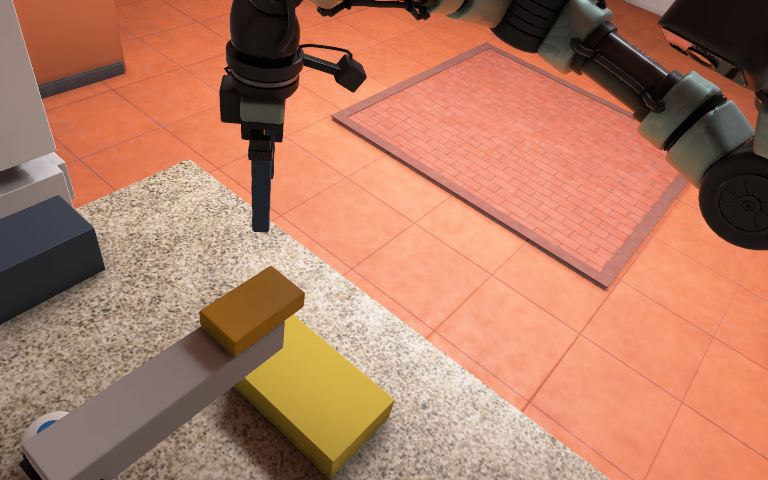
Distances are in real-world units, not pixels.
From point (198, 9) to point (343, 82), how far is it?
347.5 centimetres

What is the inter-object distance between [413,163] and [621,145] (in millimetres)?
1266

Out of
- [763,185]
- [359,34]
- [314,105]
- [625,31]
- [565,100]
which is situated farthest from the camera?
[625,31]

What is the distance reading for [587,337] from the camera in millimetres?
2124

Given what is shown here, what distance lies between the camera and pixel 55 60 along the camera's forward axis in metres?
2.618

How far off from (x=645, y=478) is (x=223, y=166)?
6.553ft

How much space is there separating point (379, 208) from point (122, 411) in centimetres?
211.9

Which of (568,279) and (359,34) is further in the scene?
(359,34)

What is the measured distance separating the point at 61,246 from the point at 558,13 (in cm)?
66.7

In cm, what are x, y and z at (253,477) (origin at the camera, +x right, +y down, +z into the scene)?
(-14.9, 27.1, 64.8)

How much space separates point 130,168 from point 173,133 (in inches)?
12.03

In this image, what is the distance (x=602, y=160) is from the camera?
3003 millimetres

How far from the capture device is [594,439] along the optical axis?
1.820m

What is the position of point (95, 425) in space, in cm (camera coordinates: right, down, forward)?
(-18.2, 11.7, 35.7)

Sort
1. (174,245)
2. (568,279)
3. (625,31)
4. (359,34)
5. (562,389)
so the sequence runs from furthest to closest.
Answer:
1. (625,31)
2. (359,34)
3. (568,279)
4. (562,389)
5. (174,245)

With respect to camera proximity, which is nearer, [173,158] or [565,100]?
[173,158]

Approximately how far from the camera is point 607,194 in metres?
2.786

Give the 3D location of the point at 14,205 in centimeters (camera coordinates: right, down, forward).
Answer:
(-58.4, -5.4, 89.6)

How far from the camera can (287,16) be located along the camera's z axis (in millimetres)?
473

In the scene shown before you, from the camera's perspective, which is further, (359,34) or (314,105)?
(359,34)

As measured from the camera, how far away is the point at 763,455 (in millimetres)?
1876

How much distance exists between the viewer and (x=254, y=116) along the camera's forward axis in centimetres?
51.7

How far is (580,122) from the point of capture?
325.9 centimetres
